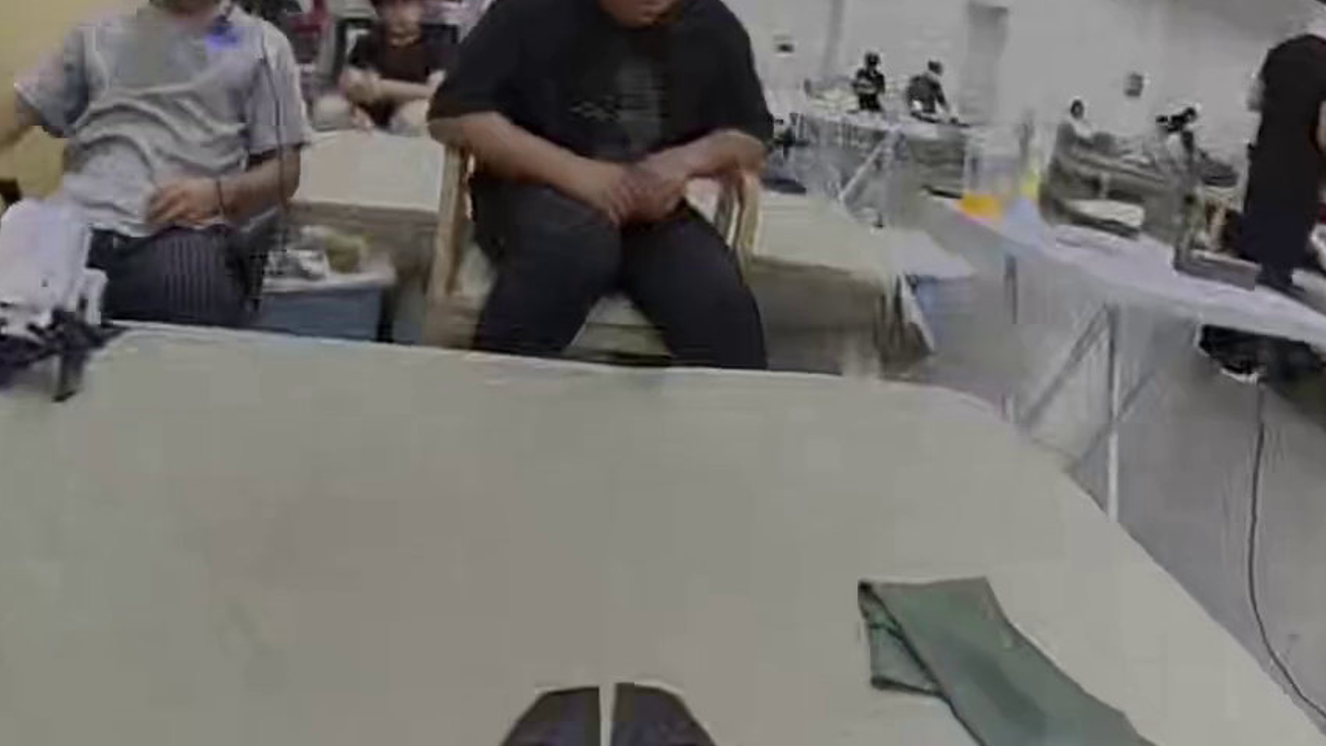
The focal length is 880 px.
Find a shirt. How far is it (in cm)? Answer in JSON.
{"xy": [604, 89], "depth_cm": 147.9}
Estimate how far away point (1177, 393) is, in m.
2.831
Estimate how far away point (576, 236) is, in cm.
135.2
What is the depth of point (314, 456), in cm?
80.7
